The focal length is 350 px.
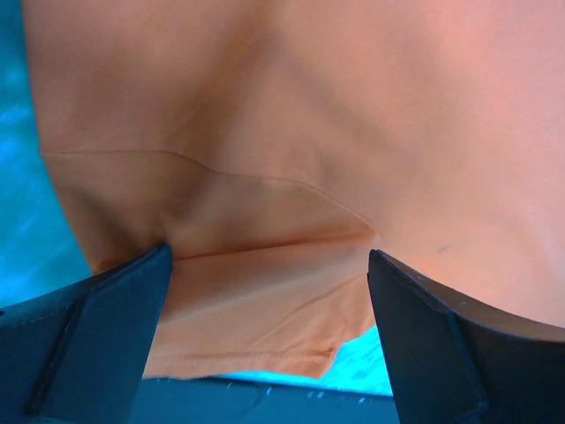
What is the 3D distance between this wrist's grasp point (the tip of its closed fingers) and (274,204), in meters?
0.022

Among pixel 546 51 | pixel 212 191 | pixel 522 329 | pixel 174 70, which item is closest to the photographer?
pixel 522 329

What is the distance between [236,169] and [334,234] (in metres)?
0.063

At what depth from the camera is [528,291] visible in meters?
0.282

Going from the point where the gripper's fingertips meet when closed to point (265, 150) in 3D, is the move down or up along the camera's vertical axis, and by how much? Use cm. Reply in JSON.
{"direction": "up", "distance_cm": 4.3}

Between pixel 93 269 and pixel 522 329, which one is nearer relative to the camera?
pixel 522 329

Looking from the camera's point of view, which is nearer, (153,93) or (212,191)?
(153,93)

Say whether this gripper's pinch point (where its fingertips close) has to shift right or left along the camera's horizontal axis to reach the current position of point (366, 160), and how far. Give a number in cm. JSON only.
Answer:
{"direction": "right", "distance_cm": 4.5}

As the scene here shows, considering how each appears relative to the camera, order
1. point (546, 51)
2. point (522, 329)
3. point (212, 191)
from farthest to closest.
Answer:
point (546, 51)
point (212, 191)
point (522, 329)

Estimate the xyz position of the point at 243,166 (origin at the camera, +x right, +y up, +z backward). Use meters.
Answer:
(-0.015, 0.019, -0.137)

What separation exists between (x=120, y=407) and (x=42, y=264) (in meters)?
0.067

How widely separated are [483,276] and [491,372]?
216mm

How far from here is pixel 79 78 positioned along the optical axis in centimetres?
10.6

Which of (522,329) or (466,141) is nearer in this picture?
(522,329)

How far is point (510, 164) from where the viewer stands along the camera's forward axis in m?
0.194

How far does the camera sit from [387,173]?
16.6 centimetres

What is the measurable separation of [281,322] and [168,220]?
9.2cm

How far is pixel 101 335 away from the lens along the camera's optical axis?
94mm

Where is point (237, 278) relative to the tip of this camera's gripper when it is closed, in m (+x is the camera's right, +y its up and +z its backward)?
(-0.014, -0.012, -0.011)

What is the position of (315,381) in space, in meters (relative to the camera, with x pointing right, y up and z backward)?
(0.025, -0.124, -0.255)

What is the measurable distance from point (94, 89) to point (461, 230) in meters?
0.204

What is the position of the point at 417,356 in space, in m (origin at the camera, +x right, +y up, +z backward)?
(0.037, -0.039, -0.094)

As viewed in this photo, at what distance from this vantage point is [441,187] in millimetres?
185

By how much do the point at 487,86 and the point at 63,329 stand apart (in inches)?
7.41

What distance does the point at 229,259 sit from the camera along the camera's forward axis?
0.159 metres

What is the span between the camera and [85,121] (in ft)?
0.370

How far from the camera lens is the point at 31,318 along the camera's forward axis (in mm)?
73
